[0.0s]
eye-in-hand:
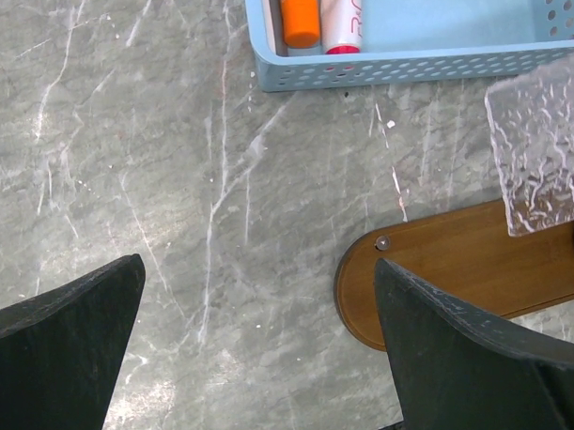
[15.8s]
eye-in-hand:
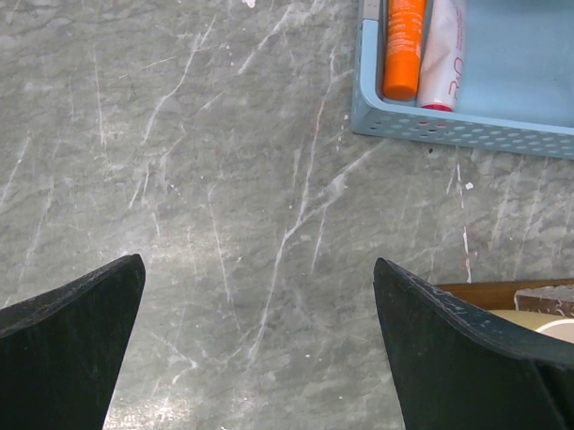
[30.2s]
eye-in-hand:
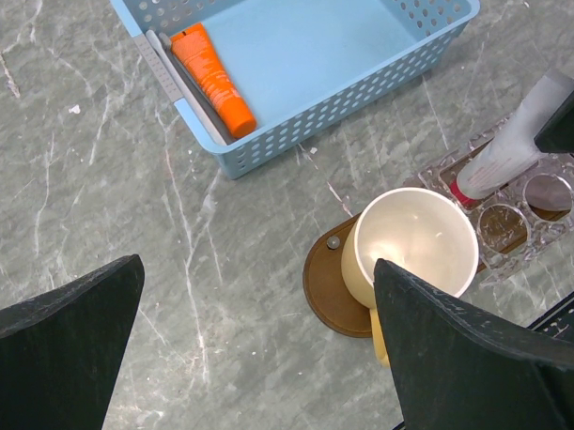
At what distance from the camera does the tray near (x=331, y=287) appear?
35.3 cm.

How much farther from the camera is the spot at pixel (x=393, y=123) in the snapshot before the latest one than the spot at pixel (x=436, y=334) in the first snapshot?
22.9 cm.

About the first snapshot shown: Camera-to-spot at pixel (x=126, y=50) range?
32.1 cm.

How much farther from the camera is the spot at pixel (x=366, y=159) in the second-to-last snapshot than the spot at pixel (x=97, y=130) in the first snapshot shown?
4.9 cm.

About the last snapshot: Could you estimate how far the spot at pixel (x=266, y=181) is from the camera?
41.2 cm.

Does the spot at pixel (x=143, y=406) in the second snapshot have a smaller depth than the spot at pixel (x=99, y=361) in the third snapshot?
Nope.

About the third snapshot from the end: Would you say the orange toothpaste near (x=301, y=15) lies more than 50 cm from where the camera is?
Nope.

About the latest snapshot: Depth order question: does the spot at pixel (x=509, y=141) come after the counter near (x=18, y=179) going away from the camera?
Nope.

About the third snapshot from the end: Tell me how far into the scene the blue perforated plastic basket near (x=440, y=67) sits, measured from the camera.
32.3 cm.

